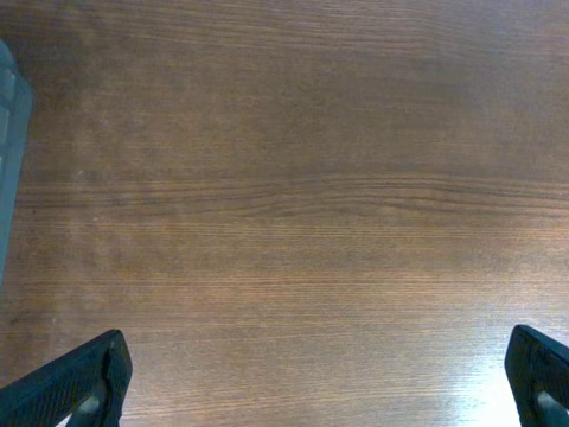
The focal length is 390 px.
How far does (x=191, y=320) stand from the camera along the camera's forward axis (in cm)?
34.9

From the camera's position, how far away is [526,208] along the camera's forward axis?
0.376 m

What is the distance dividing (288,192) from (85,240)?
0.185 metres

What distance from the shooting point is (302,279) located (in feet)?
1.174

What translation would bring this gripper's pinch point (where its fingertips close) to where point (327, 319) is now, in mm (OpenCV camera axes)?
(32, 64, 258)

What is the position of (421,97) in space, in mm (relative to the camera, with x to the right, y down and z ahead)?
(143, -121, 390)

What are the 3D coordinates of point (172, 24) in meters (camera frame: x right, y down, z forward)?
(-0.110, -0.187, 0.390)

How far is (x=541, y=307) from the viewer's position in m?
0.362

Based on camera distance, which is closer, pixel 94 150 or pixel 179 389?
pixel 179 389

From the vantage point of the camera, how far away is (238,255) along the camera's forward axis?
35.9cm

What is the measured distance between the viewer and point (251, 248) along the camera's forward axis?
36.0cm

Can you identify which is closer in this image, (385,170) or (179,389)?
(179,389)

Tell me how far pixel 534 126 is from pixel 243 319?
0.362 meters

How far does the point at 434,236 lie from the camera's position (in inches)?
14.51

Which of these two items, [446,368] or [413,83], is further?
[413,83]

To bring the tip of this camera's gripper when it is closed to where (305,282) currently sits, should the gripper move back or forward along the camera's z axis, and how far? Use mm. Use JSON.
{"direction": "forward", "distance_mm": 263}

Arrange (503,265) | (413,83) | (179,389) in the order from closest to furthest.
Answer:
1. (179,389)
2. (503,265)
3. (413,83)

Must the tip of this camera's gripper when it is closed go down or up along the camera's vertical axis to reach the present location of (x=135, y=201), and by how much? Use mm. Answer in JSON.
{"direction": "up", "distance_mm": 45}

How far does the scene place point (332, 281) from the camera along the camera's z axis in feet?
1.176

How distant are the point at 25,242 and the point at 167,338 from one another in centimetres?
14.9

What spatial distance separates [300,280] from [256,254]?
4.7 centimetres

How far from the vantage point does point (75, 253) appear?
1.161 feet

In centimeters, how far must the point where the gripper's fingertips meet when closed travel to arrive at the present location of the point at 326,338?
27.0

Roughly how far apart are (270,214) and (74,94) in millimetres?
214

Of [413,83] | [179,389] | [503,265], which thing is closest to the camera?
[179,389]

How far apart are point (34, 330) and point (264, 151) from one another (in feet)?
0.823

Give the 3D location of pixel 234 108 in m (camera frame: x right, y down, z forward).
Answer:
(-0.048, -0.102, 0.380)
